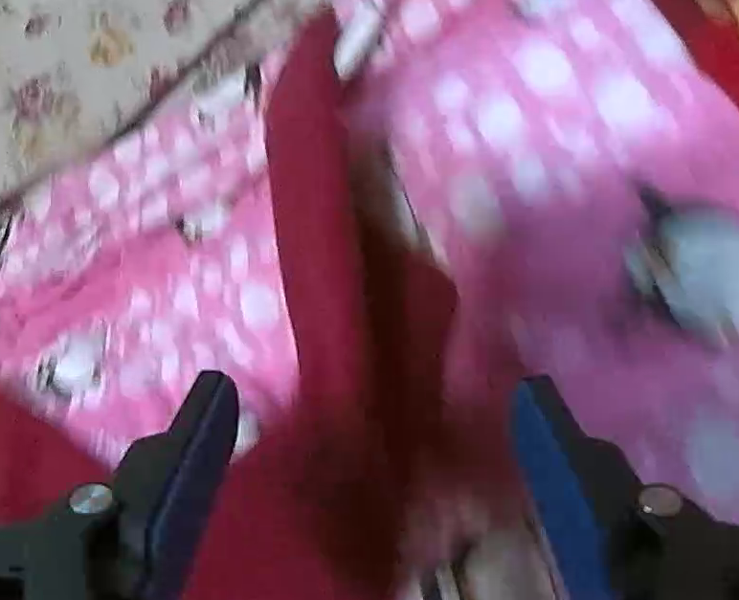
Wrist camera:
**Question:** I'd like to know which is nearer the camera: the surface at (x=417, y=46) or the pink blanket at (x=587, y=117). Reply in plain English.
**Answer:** Of the surface at (x=417, y=46) and the pink blanket at (x=587, y=117), the camera is closer to the pink blanket at (x=587, y=117).

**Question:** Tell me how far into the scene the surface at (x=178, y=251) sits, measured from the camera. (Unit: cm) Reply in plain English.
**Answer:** In this image, the depth of the surface at (x=178, y=251) is roughly 27.9 cm.

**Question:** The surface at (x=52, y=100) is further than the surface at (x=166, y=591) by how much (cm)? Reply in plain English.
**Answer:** Depth-wise, the surface at (x=52, y=100) exceeds the surface at (x=166, y=591) by 20.6 cm.

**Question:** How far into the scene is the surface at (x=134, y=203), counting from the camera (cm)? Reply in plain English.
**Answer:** From the viewpoint of this photo, the surface at (x=134, y=203) is 28.3 cm away.

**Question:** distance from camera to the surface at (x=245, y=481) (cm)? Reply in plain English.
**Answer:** The surface at (x=245, y=481) has a depth from the camera of 19.7 cm.

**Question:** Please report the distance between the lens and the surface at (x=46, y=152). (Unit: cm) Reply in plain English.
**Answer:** The surface at (x=46, y=152) has a depth from the camera of 28.1 cm.

